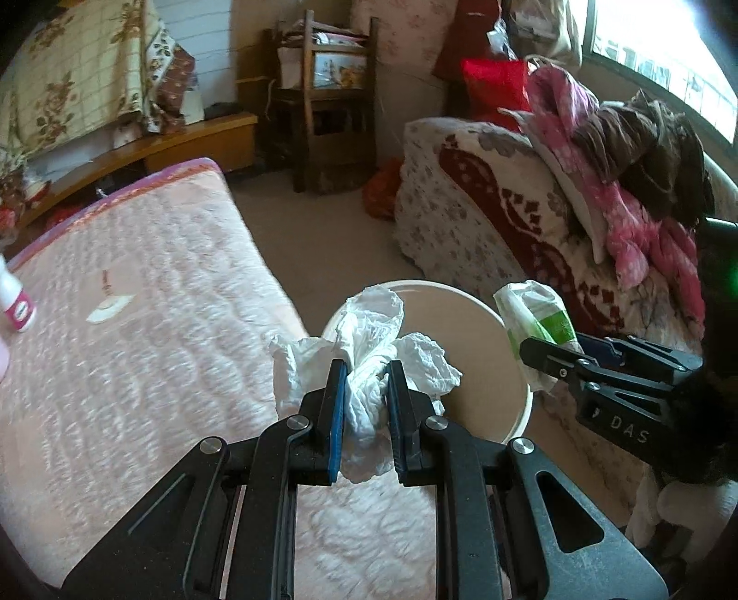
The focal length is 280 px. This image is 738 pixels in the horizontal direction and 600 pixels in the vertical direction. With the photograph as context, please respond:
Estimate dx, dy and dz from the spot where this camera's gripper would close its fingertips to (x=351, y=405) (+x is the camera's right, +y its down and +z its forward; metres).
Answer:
(-0.005, 0.004, -0.029)

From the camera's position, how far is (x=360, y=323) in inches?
5.88

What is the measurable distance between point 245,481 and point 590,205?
0.622 metres

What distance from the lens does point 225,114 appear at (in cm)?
108.2

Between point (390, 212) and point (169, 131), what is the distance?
1.118 metres

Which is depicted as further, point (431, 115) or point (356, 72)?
point (431, 115)

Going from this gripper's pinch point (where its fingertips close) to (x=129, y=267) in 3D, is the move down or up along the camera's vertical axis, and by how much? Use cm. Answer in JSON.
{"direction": "up", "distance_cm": 7.6}

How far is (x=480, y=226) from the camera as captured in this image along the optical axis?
60.2 cm

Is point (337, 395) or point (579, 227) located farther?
point (579, 227)

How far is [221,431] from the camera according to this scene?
0.524ft

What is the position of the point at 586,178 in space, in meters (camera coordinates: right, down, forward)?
(0.428, -0.239, 0.390)

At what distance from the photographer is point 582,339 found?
0.147m

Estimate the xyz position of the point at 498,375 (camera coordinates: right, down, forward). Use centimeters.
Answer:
(18.8, 10.5, 36.2)

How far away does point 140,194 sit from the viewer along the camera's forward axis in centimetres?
38.8

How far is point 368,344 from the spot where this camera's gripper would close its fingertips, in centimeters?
1.6

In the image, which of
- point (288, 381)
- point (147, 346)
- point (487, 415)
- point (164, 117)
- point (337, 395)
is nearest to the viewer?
point (337, 395)

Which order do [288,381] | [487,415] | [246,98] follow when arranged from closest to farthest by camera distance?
[288,381] → [487,415] → [246,98]

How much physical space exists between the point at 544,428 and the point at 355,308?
74.8cm

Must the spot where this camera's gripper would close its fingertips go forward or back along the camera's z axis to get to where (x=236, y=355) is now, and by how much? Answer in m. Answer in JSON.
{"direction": "forward", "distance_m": 0.071}

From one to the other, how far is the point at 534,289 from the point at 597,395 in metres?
0.100

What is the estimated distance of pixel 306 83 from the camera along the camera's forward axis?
3.000 ft

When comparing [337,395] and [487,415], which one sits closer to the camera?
[337,395]

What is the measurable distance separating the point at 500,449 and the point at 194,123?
1.571 meters

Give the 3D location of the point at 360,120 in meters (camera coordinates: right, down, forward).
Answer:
(-0.026, -0.897, 1.206)

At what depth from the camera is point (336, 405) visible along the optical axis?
0.084 metres

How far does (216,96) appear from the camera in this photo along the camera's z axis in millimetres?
1053

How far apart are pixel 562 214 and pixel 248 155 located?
1287 millimetres
